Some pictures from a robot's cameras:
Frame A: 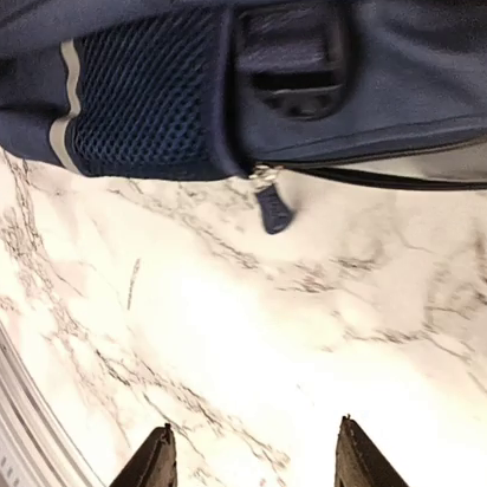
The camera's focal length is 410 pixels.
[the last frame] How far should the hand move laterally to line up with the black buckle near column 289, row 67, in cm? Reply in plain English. About 1.0 cm right, I think.
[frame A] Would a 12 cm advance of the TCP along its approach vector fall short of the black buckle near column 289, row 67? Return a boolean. False
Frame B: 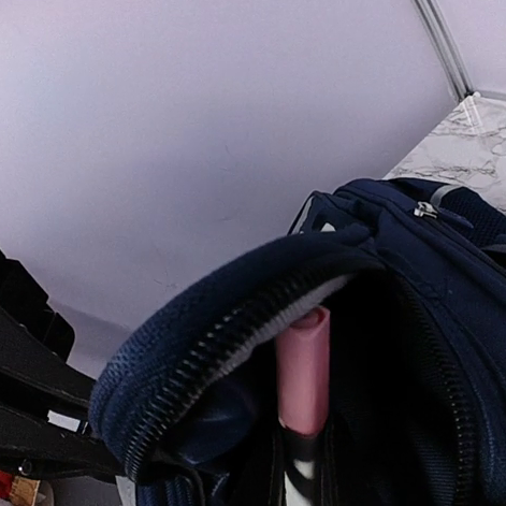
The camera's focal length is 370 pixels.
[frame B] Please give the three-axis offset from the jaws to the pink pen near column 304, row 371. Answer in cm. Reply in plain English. The move is 0.1 cm right, 3.1 cm up and 0.6 cm back.
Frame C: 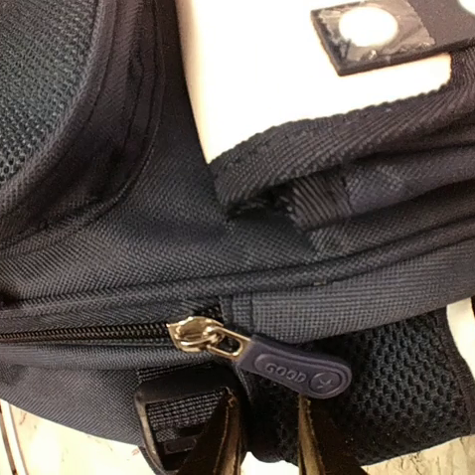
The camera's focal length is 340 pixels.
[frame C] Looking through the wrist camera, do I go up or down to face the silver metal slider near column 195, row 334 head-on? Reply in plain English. Up, toward the silver metal slider near column 195, row 334.
